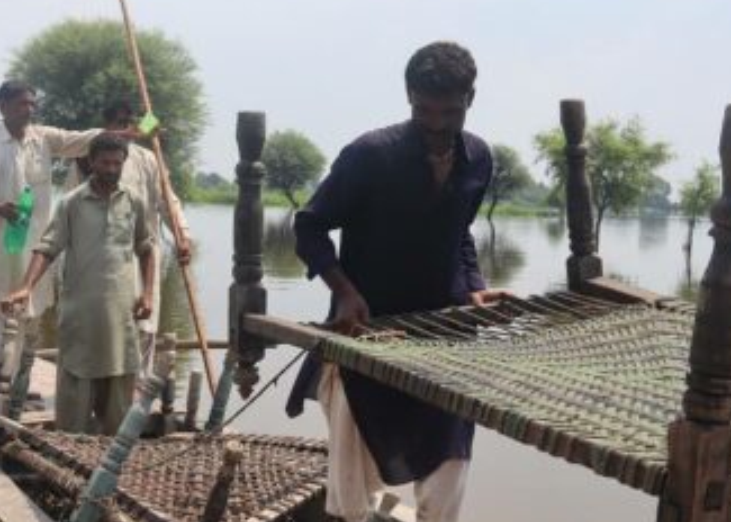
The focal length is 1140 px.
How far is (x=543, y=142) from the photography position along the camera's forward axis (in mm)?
44738

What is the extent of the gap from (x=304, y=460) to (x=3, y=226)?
11.1ft

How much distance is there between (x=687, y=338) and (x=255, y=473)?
2.60 m

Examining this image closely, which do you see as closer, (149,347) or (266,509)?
(266,509)

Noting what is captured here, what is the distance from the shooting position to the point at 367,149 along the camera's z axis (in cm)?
357

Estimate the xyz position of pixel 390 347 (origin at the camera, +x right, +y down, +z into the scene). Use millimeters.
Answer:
(72, 246, 3241)

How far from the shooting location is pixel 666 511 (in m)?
1.99

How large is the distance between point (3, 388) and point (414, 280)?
336 cm

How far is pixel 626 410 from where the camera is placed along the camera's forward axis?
2.57 metres

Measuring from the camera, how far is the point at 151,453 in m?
5.79

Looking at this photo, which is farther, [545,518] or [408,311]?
[545,518]

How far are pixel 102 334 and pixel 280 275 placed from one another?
19271 millimetres

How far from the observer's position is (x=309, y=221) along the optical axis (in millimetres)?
3605

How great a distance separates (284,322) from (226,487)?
1054 millimetres

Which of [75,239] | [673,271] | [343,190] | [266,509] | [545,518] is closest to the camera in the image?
[343,190]

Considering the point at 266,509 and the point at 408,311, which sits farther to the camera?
the point at 266,509

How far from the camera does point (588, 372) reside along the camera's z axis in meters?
3.05

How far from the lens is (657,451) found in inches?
86.3

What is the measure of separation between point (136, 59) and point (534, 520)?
166 inches

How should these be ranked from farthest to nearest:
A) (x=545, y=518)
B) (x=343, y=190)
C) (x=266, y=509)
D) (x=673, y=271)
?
(x=673, y=271)
(x=545, y=518)
(x=266, y=509)
(x=343, y=190)

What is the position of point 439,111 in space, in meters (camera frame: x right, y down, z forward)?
(0.22, -0.44, 3.42)

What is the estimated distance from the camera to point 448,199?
3.67 metres

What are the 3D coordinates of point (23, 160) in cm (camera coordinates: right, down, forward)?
(-223, -64, 792)
